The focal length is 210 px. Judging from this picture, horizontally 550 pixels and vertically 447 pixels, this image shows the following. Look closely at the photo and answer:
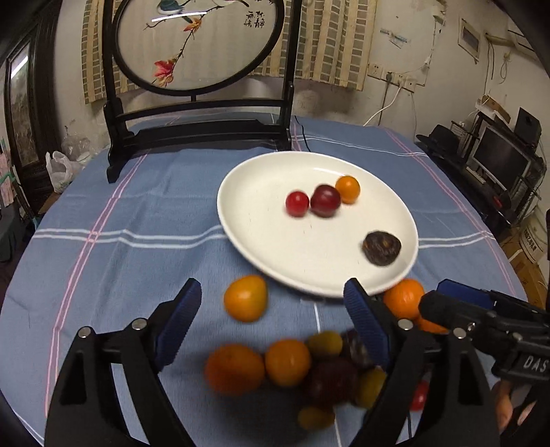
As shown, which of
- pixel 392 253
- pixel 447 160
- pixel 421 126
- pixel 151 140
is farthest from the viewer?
pixel 421 126

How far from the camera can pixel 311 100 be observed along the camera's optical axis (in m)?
0.929

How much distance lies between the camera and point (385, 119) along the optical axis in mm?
974

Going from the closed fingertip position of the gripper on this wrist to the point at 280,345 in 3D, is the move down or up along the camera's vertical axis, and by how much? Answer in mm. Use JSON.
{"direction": "down", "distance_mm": 51}

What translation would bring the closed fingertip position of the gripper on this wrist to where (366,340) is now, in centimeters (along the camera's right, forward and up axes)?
(4.3, -5.2, -1.7)

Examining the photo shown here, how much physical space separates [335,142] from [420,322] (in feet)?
1.405

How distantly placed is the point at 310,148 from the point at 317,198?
227 mm

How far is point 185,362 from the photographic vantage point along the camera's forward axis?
5.38 inches

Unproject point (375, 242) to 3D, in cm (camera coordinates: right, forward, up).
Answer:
(11.3, 21.1, -1.8)

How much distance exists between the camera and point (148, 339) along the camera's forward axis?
6.3 centimetres

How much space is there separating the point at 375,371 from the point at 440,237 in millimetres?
260

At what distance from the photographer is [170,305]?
84mm

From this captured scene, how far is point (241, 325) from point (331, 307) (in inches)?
3.35

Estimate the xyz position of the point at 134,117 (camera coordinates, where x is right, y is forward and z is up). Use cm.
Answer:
(-26.0, 29.8, 20.7)

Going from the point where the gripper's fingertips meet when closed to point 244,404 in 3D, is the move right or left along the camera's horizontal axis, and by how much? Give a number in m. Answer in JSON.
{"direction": "left", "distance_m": 0.020}

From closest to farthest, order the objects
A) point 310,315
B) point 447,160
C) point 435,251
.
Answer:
point 310,315, point 435,251, point 447,160

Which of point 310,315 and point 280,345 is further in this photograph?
point 310,315

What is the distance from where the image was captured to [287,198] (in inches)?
9.89

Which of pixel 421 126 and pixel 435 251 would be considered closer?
pixel 435 251

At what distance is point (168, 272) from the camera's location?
0.196 metres

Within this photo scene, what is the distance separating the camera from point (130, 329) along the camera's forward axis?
0.207 ft

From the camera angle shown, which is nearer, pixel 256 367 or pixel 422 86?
pixel 256 367

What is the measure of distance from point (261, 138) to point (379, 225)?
264 mm

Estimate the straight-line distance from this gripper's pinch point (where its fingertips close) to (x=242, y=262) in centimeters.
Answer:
8.3

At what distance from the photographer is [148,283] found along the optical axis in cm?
18.2

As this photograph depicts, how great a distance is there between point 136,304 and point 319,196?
23.5cm

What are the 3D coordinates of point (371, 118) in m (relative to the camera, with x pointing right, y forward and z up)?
(0.517, 0.902, 0.560)
